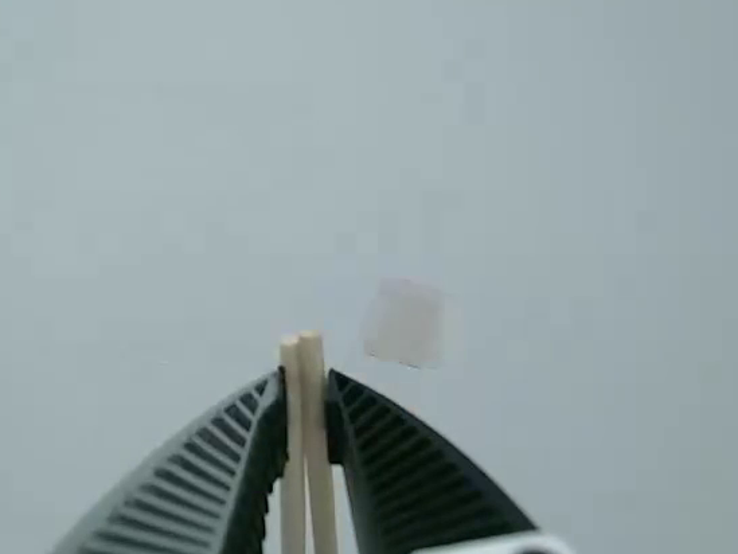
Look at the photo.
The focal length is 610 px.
Q: Which one is more in the foreground, the point at <629, 19> or the pale wall @ <196, 114>?
A: The pale wall @ <196, 114>
Q: Is the point at <293, 225> at a shallower depth than the point at <631, 222>? Answer yes or no.
A: Yes
Q: the depth at the point at <557, 63>?
A: ~0.476 metres
